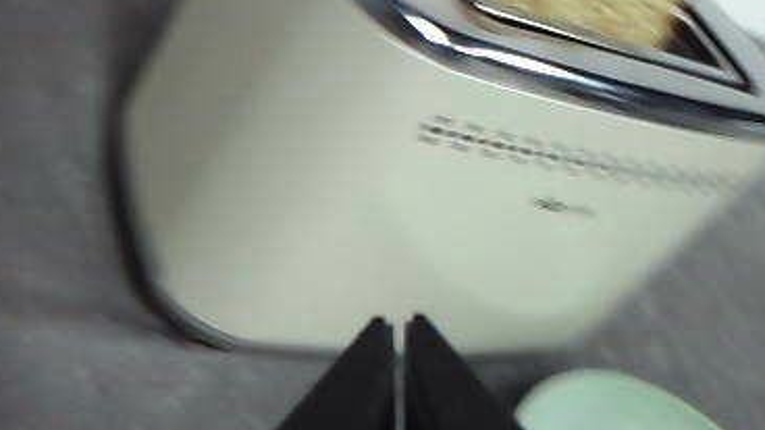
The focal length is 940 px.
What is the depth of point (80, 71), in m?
0.475
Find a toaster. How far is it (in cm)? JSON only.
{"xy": [358, 140], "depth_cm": 31.1}
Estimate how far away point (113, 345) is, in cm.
36.6
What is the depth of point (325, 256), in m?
0.347
